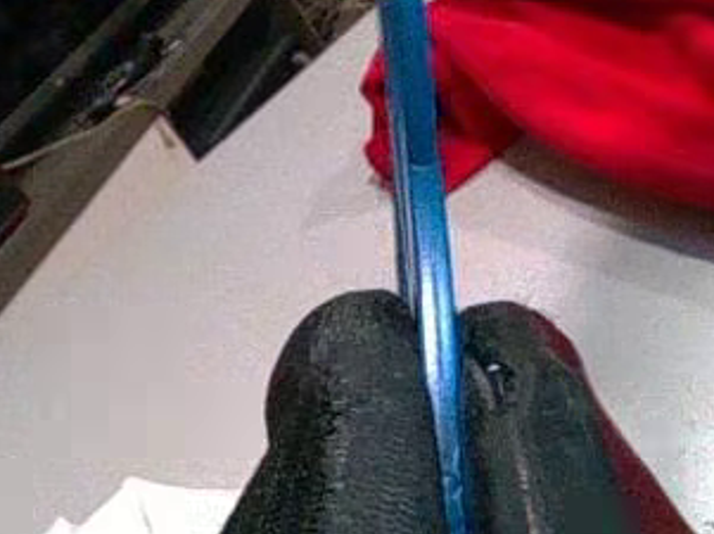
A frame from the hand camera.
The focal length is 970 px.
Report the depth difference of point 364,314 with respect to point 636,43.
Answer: Around -0.395 m, I think.
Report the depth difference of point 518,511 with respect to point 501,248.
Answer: Around -0.372 m, I think.
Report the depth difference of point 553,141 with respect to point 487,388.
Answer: Around 0.359 m, I think.
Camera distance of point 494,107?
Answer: The depth is 0.504 m.
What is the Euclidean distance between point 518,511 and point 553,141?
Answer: 0.388 m
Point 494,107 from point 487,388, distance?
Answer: Just about 0.440 m.
